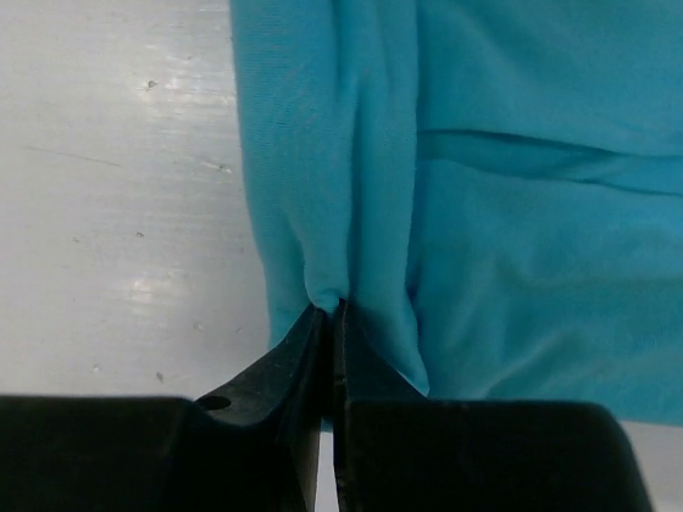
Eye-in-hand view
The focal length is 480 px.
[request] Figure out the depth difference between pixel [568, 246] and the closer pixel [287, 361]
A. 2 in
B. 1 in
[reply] A. 2 in
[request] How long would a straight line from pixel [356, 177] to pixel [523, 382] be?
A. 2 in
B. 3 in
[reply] B. 3 in
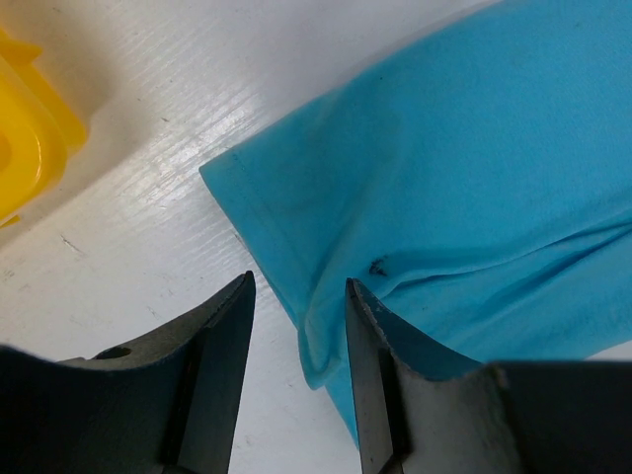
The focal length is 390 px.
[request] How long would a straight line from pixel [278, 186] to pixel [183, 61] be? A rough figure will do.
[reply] 3 in
